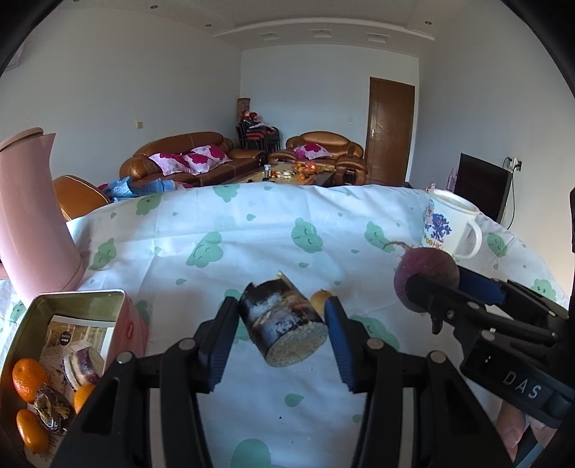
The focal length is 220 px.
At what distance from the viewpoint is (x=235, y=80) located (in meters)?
3.444

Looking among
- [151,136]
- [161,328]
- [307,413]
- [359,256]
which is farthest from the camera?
[151,136]

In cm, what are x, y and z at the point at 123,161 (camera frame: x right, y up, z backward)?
(-186.2, 99.2, -195.0)

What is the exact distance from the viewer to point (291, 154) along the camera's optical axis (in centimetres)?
317.4

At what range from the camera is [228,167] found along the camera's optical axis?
8.496 ft

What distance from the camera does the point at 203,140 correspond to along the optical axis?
2847mm

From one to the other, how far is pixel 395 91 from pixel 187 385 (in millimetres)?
4591

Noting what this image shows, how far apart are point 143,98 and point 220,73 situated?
181.5 cm

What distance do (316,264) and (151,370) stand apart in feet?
0.765

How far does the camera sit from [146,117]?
205.2 centimetres

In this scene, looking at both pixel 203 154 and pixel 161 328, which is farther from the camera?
pixel 203 154

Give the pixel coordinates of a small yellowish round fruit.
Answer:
(321, 301)

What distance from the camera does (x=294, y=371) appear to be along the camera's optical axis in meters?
0.151

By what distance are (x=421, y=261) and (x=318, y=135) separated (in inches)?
152.78

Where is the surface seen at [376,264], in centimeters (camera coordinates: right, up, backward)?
(12.8, -2.4, -27.6)

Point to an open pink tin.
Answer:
[69, 313]

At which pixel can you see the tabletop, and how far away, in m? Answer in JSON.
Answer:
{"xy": [252, 238], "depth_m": 0.313}

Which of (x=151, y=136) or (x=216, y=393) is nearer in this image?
(x=216, y=393)

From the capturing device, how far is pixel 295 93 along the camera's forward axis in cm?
346.7

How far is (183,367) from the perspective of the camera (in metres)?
0.063
